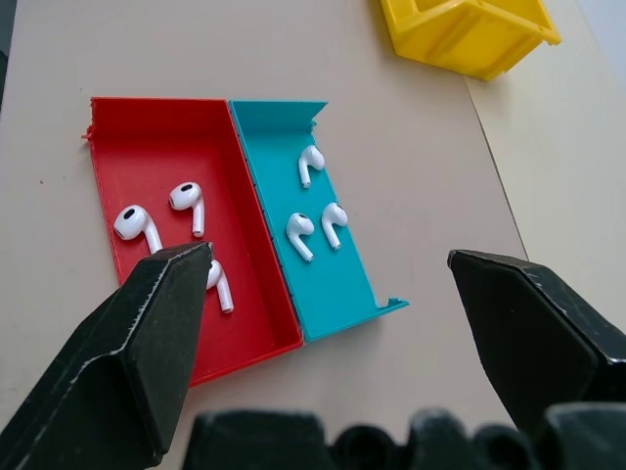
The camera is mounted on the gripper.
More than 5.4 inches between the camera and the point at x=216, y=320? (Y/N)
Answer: Y
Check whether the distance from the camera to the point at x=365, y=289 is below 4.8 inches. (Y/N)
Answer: N
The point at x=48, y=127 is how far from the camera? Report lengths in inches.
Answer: Around 7.9 inches
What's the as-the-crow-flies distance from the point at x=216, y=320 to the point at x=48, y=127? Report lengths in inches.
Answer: Around 5.2 inches
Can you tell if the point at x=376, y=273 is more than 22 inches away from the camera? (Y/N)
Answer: N
